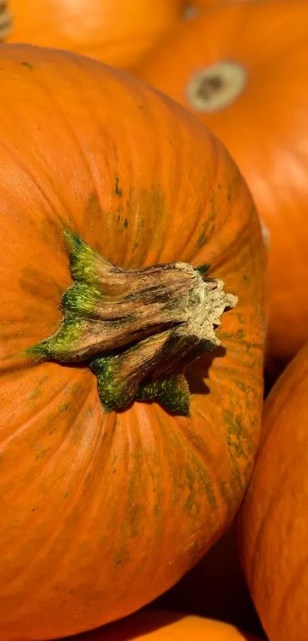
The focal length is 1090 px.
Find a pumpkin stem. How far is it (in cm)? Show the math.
Position in the image: (136, 325)
Edges: (64, 315), (218, 341)
Span in the image = sqrt((218 - 64)^2 + (341 - 315)^2) = 156 px
True span: about 8.0 cm
Distance from the camera = focal length * true span / span in the image = 1090 * 8.0 / 156 = 55.9 cm
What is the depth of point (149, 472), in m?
0.57
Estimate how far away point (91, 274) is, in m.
0.56
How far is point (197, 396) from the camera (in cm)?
61.1
